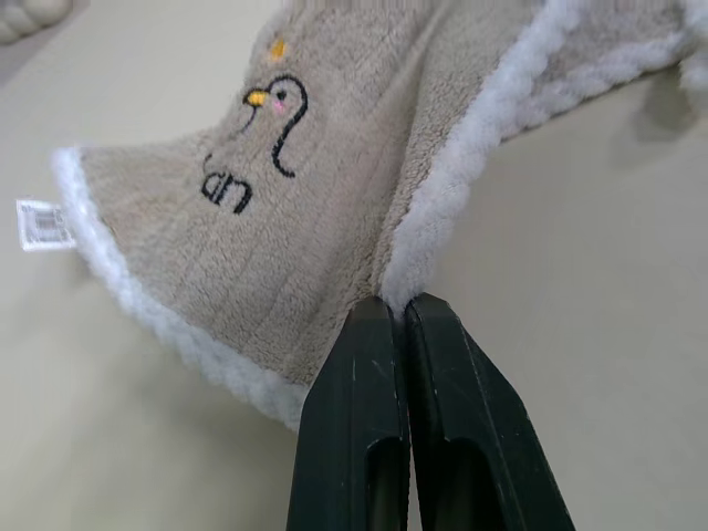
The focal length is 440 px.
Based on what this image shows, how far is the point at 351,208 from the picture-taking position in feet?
0.42

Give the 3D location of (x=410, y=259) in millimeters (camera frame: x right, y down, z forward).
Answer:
(12, -2, 90)

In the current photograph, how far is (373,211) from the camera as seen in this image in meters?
0.12

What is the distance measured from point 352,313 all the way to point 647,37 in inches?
4.92

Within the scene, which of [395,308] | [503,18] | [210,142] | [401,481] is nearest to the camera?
[401,481]

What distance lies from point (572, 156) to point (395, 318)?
8.3cm

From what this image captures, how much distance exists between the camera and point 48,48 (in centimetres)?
37.3

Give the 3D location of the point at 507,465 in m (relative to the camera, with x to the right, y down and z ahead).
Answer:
(0.020, 0.026, 0.056)

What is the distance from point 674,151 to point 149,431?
17.7 centimetres

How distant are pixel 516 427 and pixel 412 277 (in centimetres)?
3.7

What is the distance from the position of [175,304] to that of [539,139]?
0.12 metres

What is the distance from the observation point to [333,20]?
15.3cm

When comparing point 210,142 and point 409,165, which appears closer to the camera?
point 409,165

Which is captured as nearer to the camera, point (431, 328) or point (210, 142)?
point (431, 328)

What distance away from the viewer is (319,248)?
0.12m

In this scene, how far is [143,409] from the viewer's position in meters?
0.14

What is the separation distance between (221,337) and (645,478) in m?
0.11

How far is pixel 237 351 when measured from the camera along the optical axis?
0.393 ft

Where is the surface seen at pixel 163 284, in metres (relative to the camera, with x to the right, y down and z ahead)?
(-0.059, 0.005, 0.135)

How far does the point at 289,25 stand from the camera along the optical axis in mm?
159

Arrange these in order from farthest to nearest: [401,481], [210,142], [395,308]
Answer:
[210,142], [395,308], [401,481]

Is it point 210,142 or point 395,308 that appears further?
point 210,142

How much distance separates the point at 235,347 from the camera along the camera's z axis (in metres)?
0.12
